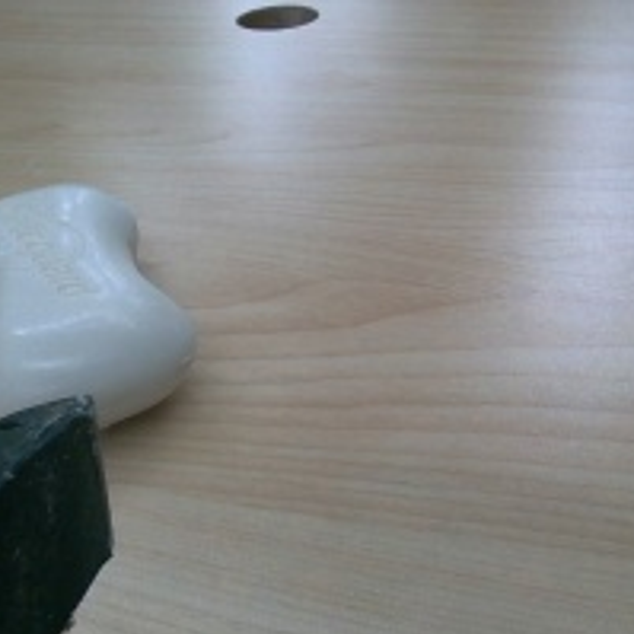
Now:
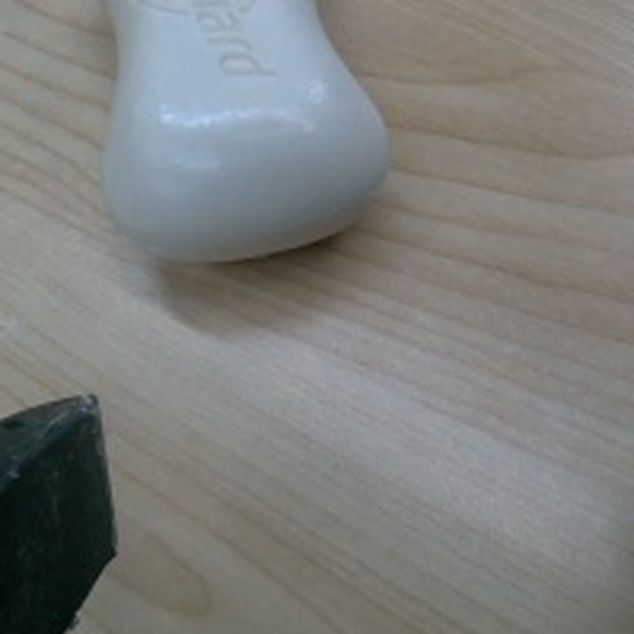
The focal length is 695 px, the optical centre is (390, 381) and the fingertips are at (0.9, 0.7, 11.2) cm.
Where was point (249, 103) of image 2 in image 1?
[81, 310]
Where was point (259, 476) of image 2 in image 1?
[111, 591]
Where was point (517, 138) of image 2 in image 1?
[301, 324]
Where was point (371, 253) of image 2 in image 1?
[195, 415]
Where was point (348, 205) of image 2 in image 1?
[166, 370]
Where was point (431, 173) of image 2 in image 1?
[239, 357]
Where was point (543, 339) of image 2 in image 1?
[339, 441]
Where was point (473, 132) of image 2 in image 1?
[267, 327]
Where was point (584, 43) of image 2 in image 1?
[342, 263]
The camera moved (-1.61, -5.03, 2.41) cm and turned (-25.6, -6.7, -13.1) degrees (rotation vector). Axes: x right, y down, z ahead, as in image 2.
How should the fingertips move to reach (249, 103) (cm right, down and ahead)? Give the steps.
In image 1: (81, 310)
Lens distortion: small
Corrected for the turn = (81, 310) rotated by (25.6, 6.7, 13.1) degrees = (193, -104)
Parallax in y = -104 − 103 = -207 px
Pixels from centre = -104 − 381 = -485 px
Depth = (focal length × move down − pixels from centre × move ahead) / parallax = (695 × (-5.03) − (-485) × 2.41) / (-207) = (-3495.85 − (-1168.85)) / (-207) = -2327 / (-207) = 11.2 cm
Right of the camera = (x − centre x) × depth / focal length = (249 − 390) × 11.2 / 695 = -2.3 cm
Down from the camera = (y − centre y) × depth / focal length = (103 − 381) × 11.2 / 695 = -4.5 cm
From the fingertips = (right, down, depth) − fingertips = (-2.3, -4.5, 11.2) − (0.9, 0.7, 11.2) = (-3.2, -5.2, 0.0) cm
Would closing now pinch that exact spot? no
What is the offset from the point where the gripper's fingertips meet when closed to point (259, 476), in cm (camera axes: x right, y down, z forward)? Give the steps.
In image 1: (111, 591)
Lens distortion: small
Corrected for the turn = (111, 591) rotated by (25.6, 6.7, 13.1) degrees = (202, 218)
Parallax in y = 218 − 476 = -258 px
Pixels from centre = 218 − 381 = -163 px
Depth = (focal length × move down − pixels from centre × move ahead) / parallax = (695 × (-5.03) − (-163) × 2.41) / (-258) = (-3495.85 − (-392.83)) / (-258) = -3103.02 / (-258) = 12.0 cm
Right of the camera = (x − centre x) × depth / focal length = (259 − 390) × 12.0 / 695 = -2.3 cm
Down from the camera = (y − centre y) × depth / focal length = (476 − 381) × 12.0 / 695 = 1.6 cm
From the fingertips = (right, down, depth) − fingertips = (-2.3, 1.6, 12.0) − (0.9, 0.7, 11.2) = (-3.2, 0.9, 0.8) cm
Would closing now pinch that exact spot? maybe
